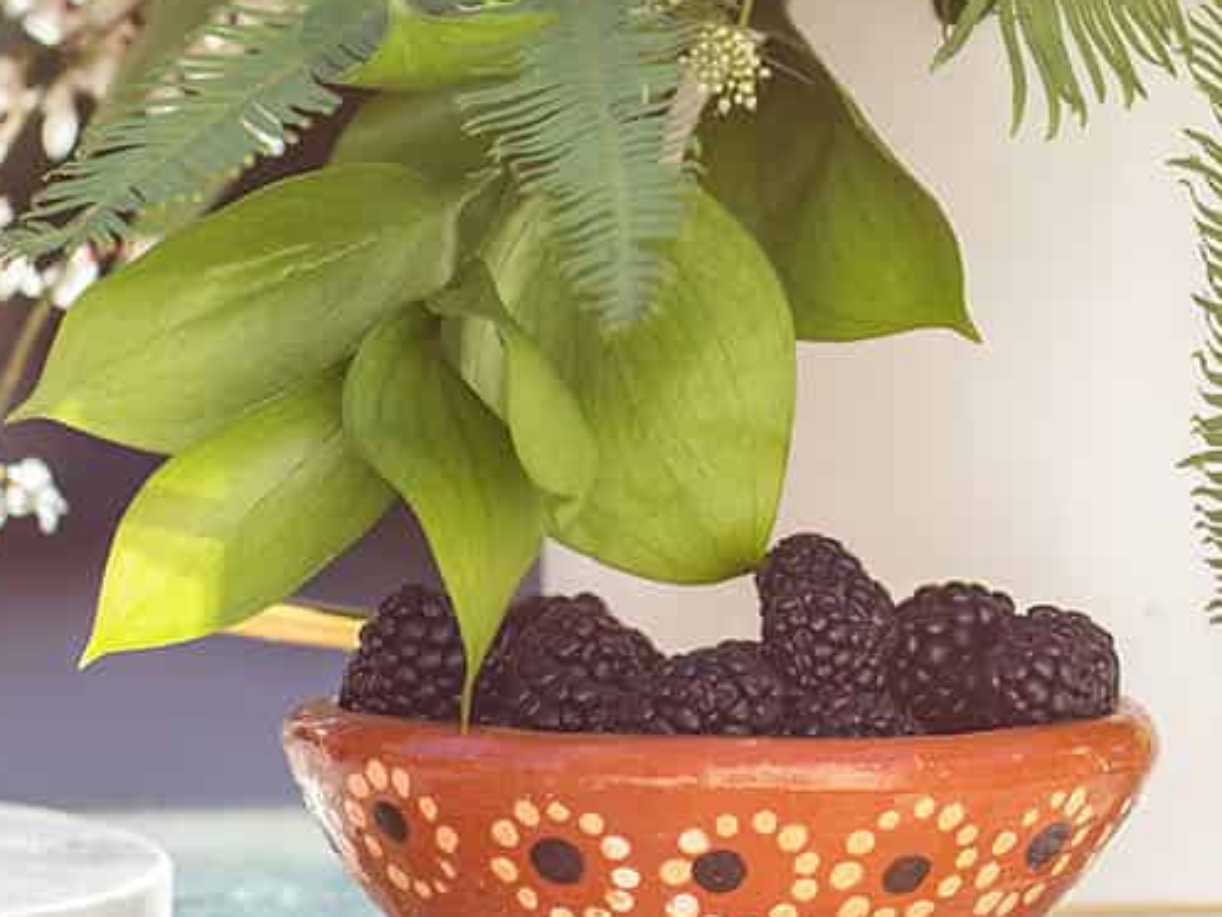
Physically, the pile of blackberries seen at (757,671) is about 129mm in length.
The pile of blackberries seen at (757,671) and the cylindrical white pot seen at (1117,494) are 125mm apart.
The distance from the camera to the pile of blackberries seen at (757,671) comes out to 1165mm.
